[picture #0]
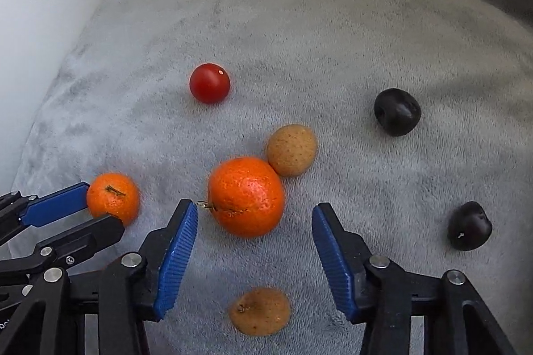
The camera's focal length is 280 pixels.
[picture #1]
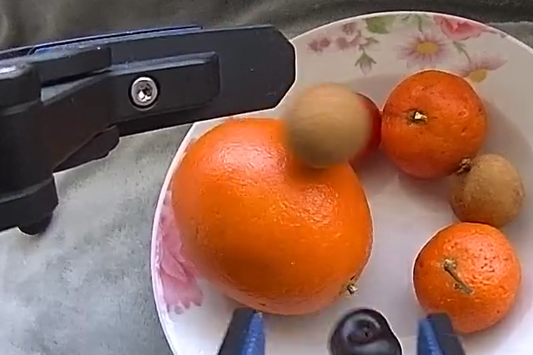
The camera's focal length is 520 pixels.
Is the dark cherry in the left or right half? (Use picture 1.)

right

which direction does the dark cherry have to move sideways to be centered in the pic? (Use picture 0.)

left

